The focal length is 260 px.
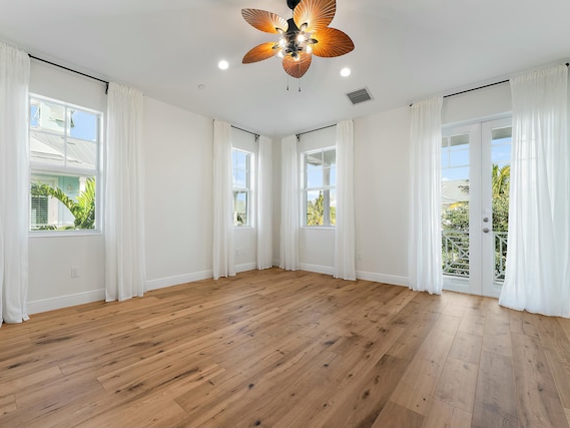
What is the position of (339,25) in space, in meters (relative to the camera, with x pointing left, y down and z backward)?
(-0.52, -1.84, -2.58)

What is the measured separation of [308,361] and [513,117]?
12.5ft

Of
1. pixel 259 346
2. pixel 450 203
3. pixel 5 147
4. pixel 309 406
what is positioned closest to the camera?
pixel 309 406

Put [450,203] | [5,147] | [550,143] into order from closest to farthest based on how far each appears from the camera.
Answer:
[5,147]
[550,143]
[450,203]

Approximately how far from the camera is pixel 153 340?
2239mm

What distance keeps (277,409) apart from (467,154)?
409cm

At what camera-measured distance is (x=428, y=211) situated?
3.91m

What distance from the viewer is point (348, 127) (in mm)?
4762

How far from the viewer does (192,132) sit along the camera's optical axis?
14.5ft

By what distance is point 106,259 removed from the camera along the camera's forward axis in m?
3.31

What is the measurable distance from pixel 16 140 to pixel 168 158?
69.2 inches

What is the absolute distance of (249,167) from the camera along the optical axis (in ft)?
18.4

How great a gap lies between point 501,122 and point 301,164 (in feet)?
10.7

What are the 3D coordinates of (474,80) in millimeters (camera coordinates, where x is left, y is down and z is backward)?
(-2464, -1740, -3518)

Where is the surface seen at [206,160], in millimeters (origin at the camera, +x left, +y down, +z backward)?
(1411, -952, -4644)

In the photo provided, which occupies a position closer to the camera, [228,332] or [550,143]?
[228,332]

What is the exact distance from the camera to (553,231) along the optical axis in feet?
10.1

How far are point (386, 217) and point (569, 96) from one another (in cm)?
250

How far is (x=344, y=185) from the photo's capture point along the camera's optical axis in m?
4.80

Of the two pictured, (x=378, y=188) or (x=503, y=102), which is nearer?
(x=503, y=102)

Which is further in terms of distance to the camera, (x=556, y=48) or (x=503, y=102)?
(x=503, y=102)

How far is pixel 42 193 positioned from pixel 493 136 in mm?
5886

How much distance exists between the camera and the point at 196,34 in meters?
2.66
